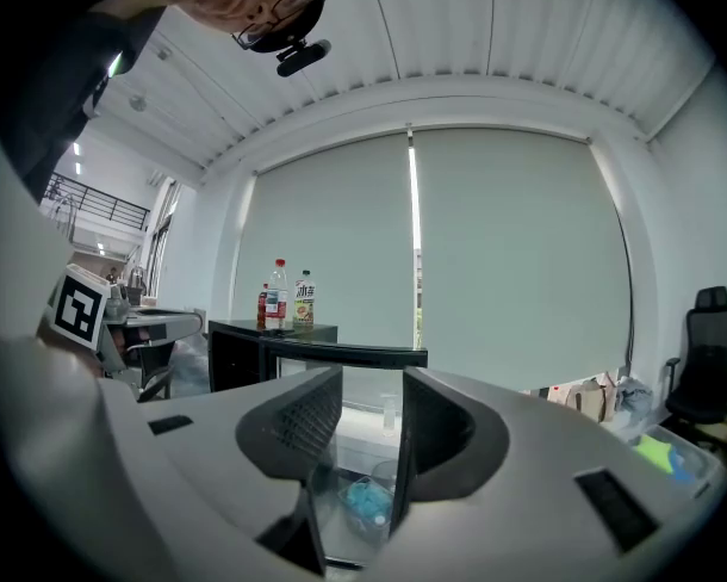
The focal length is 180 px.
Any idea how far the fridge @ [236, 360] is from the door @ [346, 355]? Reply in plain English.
That's roughly 56.9 cm.
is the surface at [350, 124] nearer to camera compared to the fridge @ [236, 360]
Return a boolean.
false
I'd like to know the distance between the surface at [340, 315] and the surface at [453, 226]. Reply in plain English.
94.1 cm or so.
